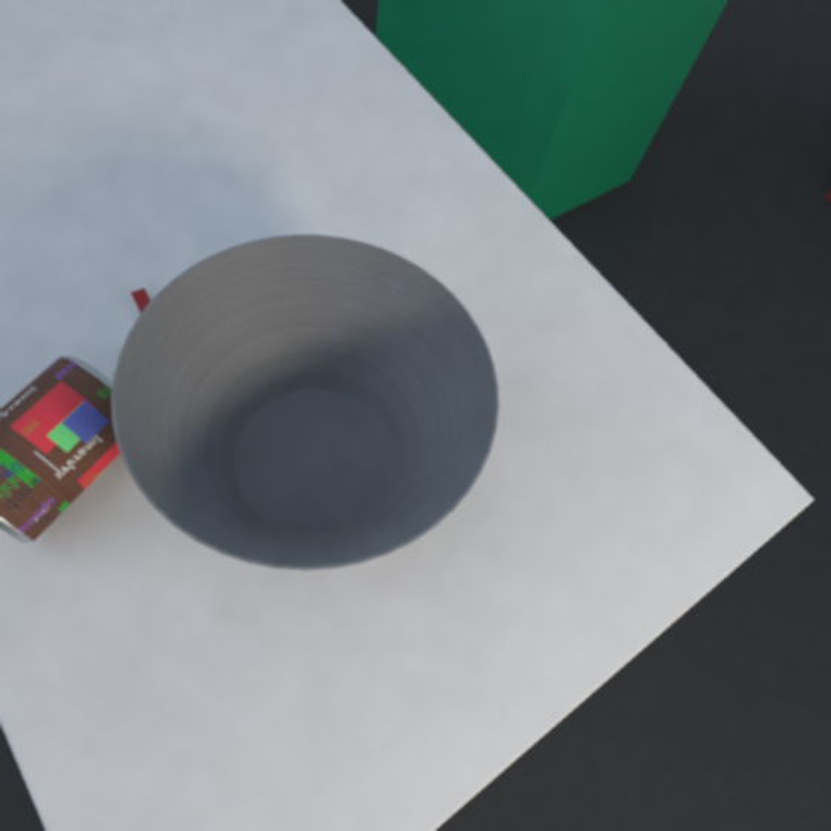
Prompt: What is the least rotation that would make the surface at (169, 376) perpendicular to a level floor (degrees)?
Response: about 23°

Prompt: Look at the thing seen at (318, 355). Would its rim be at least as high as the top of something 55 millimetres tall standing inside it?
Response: yes

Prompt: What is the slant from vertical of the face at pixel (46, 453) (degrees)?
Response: about 55°

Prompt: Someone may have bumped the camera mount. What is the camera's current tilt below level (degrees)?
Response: about 62°

